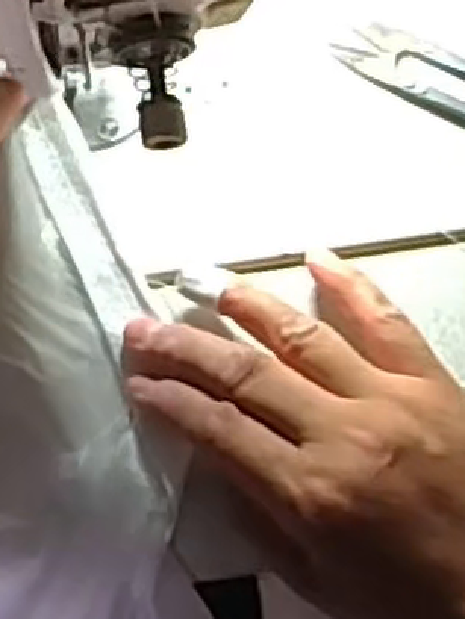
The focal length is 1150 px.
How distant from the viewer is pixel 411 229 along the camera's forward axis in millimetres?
425

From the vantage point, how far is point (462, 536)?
14.75 inches

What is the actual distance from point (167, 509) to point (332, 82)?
0.556 ft

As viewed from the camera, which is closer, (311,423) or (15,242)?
(311,423)

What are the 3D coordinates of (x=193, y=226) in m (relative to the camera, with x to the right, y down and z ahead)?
(-0.015, -0.031, 0.427)

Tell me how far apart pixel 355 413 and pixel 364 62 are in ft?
0.46

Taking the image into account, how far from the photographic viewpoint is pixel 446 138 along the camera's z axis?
1.400ft

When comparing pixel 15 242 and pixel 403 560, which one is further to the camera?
pixel 15 242

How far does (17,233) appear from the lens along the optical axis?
41.8cm

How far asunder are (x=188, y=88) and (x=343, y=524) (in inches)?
6.88

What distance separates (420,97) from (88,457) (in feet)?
0.59

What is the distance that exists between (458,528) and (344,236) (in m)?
0.11

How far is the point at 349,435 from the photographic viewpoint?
0.37 meters

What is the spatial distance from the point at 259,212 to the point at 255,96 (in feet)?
0.15

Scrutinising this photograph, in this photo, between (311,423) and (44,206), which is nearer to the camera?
(311,423)

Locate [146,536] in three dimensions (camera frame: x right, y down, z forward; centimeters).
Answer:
(-3.0, 7.7, 39.6)

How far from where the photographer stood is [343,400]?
37.5 cm

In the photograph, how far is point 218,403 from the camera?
1.257 feet

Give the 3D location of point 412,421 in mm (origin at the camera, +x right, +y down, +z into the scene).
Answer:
(57, 36, 375)

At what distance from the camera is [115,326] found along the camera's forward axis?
0.42 meters

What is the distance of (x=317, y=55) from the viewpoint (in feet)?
1.43
